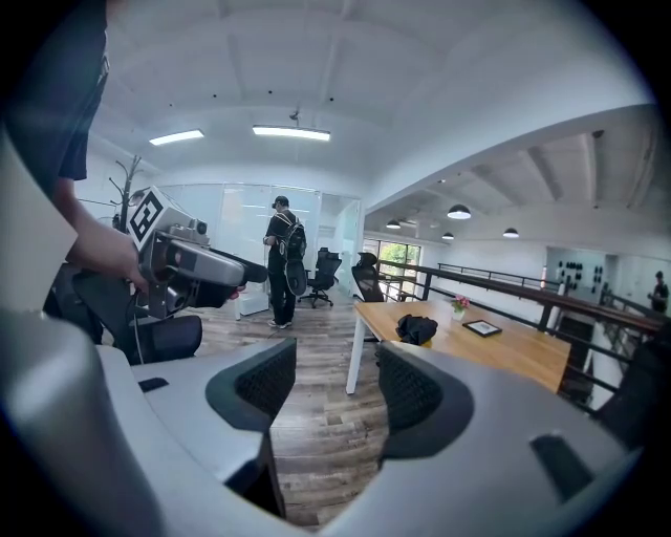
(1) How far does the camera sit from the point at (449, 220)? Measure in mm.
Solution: 6169 millimetres
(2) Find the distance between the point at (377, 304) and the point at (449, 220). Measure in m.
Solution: 7.401 metres
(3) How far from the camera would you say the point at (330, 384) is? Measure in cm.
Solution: 114.3 centimetres
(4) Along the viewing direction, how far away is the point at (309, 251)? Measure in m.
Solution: 3.471 metres
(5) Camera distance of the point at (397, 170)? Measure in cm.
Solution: 236.9 centimetres
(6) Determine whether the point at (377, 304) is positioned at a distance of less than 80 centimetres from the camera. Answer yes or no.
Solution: no
